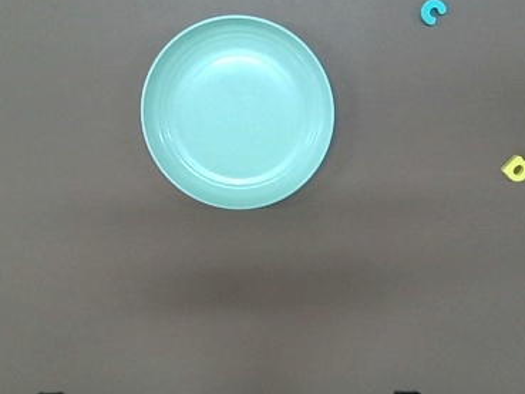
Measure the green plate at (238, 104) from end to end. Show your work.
Actual span ≈ 19.5 cm
Edges: (237, 16), (237, 208)
Span in pixels = 208 - 16 = 192 px
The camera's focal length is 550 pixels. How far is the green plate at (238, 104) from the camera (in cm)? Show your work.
Depth = focal length × actual span / span in pixels = 550 × 19.5 / 192 = 55.9 cm
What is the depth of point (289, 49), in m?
0.556
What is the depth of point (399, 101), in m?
0.581
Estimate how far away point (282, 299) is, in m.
0.636
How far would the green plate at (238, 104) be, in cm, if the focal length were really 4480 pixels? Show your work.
Depth = focal length × actual span / span in pixels = 4480 × 19.5 / 192 = 455.0 cm
